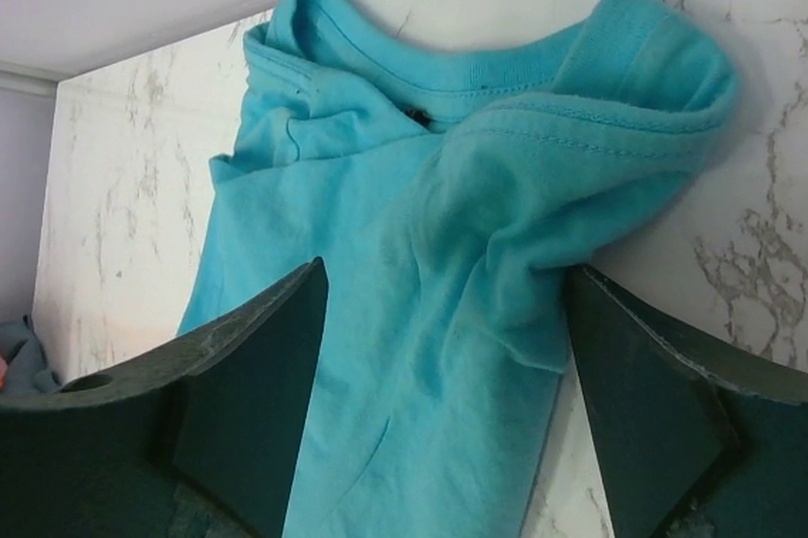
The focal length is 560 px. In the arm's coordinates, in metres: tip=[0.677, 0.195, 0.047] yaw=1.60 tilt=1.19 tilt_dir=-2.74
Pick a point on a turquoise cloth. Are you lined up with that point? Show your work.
Turquoise cloth: pixel (446, 224)
Spot straight below the gripper: (461, 276)
Offset right in the image ≈ 0.001 m
Offset up in the image ≈ 0.014 m
Image right, in the arm's axes = (cos(yaw), sin(yaw)) = (cos(1.60), sin(1.60)) = (-0.029, 1.000)
Image up, in the arm's axes = (-sin(yaw), cos(yaw)) = (-1.000, -0.029)
Move = offset right · image right + offset up · image up = 0.001 · (-0.029, 1.000) + 0.014 · (-1.000, -0.029) = (-0.014, 0.001) m
New position = tip + move = (0.677, 0.195) + (-0.014, 0.001) = (0.663, 0.196) m
Length of the move = √((-0.014)² + 0.001²) = 0.014 m
Lined up (within 0.02 m)? 0.014 < 0.02, so yes
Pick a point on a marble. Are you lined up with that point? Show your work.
Marble: pixel (781, 254)
Spot straight below the gripper: (461, 276)
Offset right in the image ≈ 0.075 m
Offset up in the image ≈ 0.003 m
Image right, in the arm's axes = (cos(yaw), sin(yaw)) = (cos(1.60), sin(1.60)) = (-0.029, 1.000)
Image up, in the arm's axes = (-sin(yaw), cos(yaw)) = (-1.000, -0.029)
Move = offset right · image right + offset up · image up = 0.075 · (-0.029, 1.000) + 0.003 · (-1.000, -0.029) = (-0.005, 0.075) m
New position = tip + move = (0.677, 0.195) + (-0.005, 0.075) = (0.672, 0.270) m
Length of the move = √((-0.005)² + 0.075²) = 0.075 m
Lined up (within 0.02 m)? 0.075 ≥ 0.02, so no
